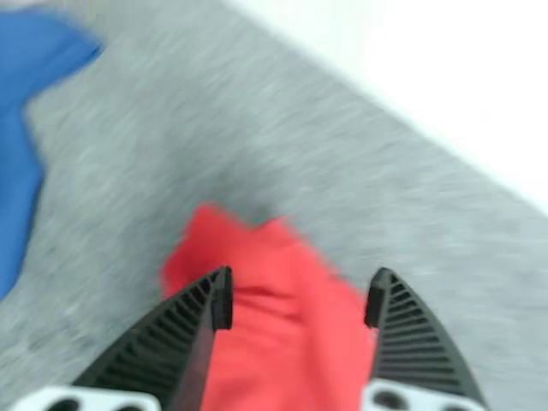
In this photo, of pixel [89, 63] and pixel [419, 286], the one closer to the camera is pixel [419, 286].
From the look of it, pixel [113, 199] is 12.7 inches from the camera.
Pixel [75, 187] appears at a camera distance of 12.8 inches.
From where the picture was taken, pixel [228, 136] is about 14.1 inches away.
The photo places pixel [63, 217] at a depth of 12.3 inches.
